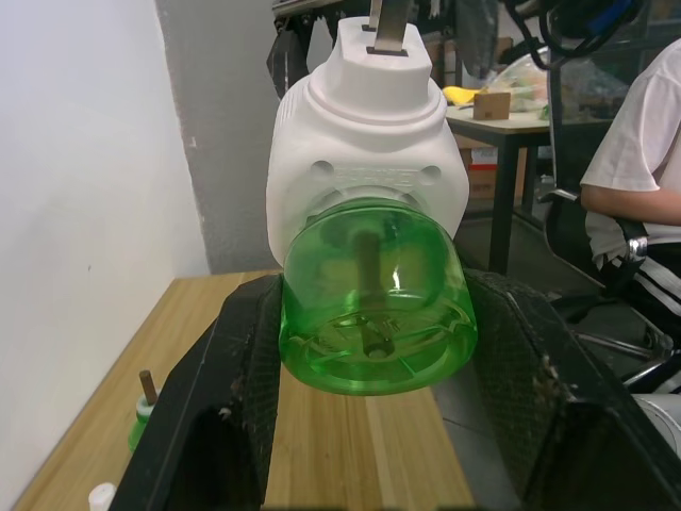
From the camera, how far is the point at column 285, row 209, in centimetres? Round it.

10 cm

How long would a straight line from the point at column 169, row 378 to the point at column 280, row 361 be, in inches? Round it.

1 in

